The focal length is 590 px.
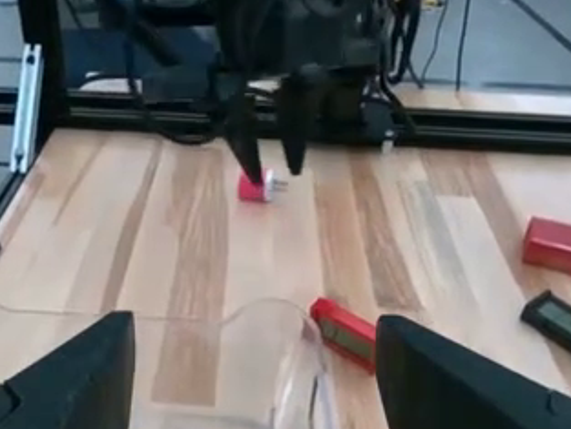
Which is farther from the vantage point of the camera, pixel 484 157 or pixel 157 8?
pixel 157 8

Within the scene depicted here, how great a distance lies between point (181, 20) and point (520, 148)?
596 millimetres

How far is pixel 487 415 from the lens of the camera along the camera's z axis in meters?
0.07

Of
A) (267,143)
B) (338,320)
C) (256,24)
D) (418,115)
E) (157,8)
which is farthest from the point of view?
(157,8)

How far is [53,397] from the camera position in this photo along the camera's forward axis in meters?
0.07

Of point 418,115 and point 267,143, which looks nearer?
point 267,143

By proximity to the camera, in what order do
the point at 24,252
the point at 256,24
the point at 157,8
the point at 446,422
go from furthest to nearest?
the point at 157,8 → the point at 24,252 → the point at 256,24 → the point at 446,422

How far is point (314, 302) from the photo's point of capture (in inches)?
18.62

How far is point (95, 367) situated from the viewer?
7.7 cm

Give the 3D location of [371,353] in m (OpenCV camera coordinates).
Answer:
(0.062, 0.104, 0.452)

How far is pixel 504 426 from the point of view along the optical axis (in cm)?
7.1

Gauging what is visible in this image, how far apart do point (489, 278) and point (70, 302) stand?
1.244ft

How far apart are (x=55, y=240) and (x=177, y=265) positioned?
0.413 ft

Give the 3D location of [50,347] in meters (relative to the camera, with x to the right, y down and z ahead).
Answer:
(-0.185, 0.105, 0.442)

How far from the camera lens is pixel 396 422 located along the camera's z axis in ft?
0.32

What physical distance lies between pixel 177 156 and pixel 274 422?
38.2 centimetres

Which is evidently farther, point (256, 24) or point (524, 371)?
point (524, 371)

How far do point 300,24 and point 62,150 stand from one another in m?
0.41

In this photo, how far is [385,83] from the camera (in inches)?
31.58

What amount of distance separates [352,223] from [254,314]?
0.569 feet

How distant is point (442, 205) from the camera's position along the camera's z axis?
2.177 ft

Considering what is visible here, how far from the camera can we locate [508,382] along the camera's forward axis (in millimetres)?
81

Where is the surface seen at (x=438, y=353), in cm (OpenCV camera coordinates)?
(2.2, 2.0, 9.0)
